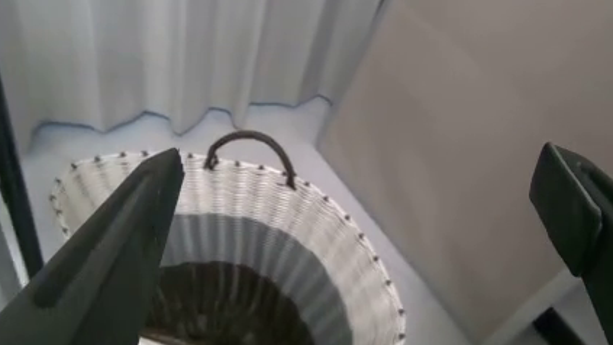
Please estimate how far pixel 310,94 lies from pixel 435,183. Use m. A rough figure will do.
~0.66 metres
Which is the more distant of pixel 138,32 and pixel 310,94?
Pixel 310,94
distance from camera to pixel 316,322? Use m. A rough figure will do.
~0.87 metres
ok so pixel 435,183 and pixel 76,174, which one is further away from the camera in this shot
Pixel 435,183
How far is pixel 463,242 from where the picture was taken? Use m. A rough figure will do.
~1.15 metres
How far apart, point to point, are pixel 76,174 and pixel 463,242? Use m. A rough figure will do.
~0.88 metres
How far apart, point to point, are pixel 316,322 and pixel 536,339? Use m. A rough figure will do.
~0.72 metres
